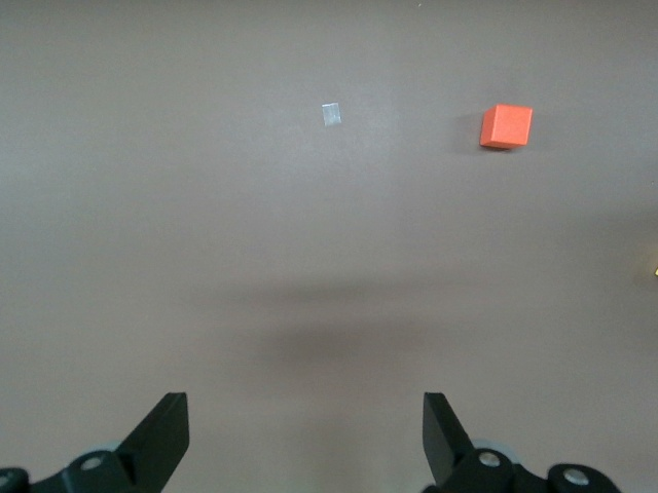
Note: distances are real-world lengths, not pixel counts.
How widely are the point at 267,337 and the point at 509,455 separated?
17.56 inches

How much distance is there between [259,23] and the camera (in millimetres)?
568

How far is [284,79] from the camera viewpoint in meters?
0.578

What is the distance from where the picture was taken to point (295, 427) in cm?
66.1

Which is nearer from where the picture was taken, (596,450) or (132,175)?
(132,175)

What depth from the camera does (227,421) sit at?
663 mm

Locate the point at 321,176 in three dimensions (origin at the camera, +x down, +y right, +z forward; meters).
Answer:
(-0.112, -0.016, 0.598)

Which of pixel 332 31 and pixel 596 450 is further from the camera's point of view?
pixel 596 450

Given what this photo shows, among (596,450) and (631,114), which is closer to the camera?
(631,114)

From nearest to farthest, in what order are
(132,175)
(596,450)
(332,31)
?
(332,31)
(132,175)
(596,450)

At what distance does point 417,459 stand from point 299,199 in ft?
1.552

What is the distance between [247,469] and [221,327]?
25.7 cm

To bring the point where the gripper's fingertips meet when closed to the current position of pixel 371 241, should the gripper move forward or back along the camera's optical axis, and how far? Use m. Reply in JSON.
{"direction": "forward", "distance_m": 0.447}

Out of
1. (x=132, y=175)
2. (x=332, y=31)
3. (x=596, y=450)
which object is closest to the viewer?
(x=332, y=31)

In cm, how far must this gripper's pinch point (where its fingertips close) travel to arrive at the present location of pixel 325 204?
46.0

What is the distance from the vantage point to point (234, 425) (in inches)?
26.12

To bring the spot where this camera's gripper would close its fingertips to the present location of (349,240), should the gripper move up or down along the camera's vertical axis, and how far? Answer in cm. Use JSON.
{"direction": "up", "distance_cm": 7.8}

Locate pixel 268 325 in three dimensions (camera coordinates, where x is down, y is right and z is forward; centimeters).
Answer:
(11.8, -10.1, 63.6)

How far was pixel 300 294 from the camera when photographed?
62.7 cm

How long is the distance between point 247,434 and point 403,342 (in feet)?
1.002

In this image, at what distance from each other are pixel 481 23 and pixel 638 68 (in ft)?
0.766

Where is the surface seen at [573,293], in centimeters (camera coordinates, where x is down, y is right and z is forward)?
(6.6, 37.5, 61.5)

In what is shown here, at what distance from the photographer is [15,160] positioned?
23.88 inches

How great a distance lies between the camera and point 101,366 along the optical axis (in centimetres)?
65.4

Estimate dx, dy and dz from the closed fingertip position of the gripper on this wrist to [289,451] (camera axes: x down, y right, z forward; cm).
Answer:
(27.6, -6.2, 50.4)

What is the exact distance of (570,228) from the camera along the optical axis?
60.0 centimetres

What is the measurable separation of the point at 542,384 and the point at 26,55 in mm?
938
